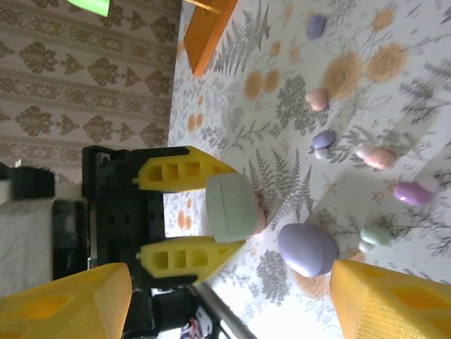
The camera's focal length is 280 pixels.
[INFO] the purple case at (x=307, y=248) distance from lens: 244 millimeters.
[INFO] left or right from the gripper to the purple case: Right.
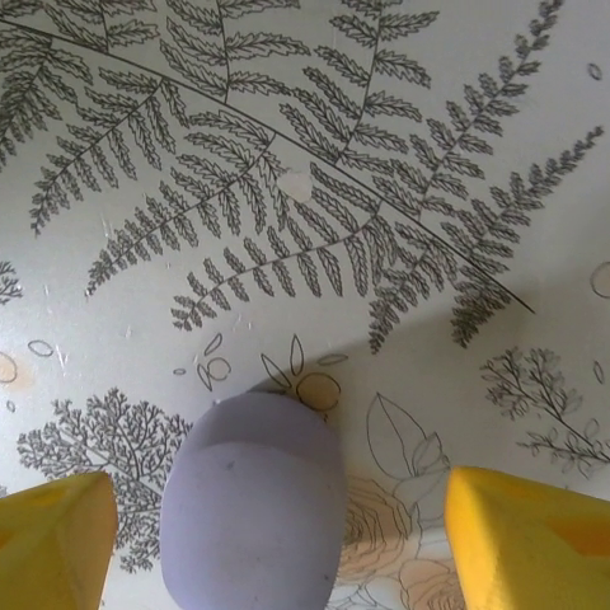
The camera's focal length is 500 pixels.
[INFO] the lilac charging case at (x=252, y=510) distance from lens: 102 millimeters.
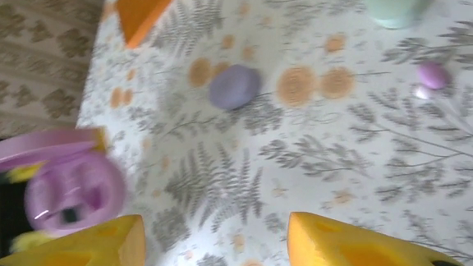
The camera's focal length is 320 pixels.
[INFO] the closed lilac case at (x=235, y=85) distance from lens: 337 millimeters.
